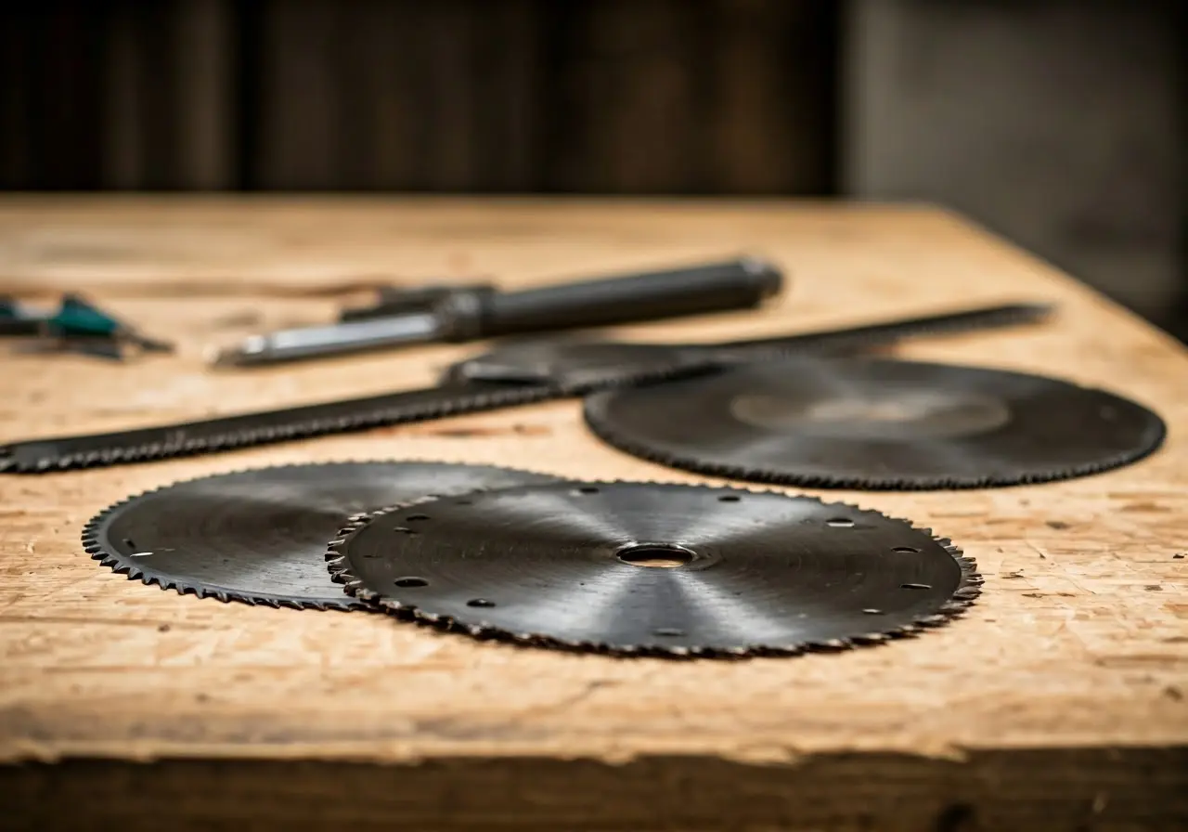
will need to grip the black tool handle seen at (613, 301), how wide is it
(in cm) 2.1 cm
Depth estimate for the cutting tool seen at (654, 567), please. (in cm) 69.5 cm
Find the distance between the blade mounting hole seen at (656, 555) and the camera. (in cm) 72.0 cm
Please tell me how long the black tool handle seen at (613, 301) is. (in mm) 158 mm
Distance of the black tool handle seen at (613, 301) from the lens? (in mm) 1184 mm
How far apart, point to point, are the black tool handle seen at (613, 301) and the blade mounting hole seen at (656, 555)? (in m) 0.473 m
